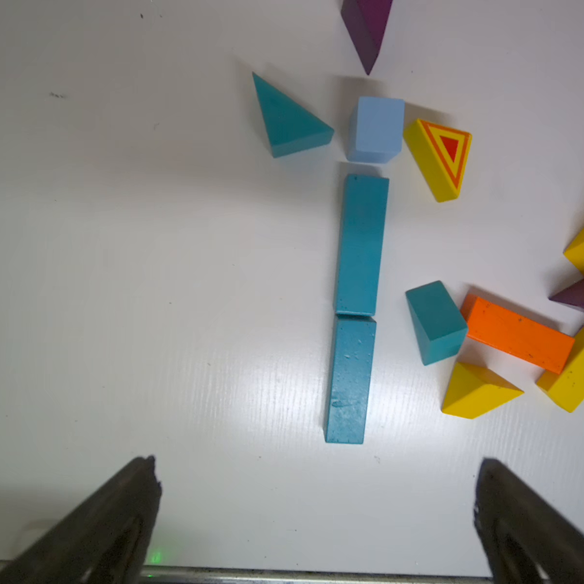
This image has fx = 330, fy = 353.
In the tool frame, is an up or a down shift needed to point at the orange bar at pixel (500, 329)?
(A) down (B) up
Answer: (A)
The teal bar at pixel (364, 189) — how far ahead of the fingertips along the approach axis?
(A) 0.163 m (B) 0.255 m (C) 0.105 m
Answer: (A)
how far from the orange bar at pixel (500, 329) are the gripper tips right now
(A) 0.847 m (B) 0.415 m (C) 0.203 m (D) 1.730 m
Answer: (C)
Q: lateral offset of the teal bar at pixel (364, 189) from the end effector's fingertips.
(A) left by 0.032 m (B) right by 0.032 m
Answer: (B)
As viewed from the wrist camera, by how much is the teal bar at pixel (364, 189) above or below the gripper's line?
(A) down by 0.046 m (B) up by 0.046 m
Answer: (B)
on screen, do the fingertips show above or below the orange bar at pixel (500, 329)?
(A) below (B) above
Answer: (A)
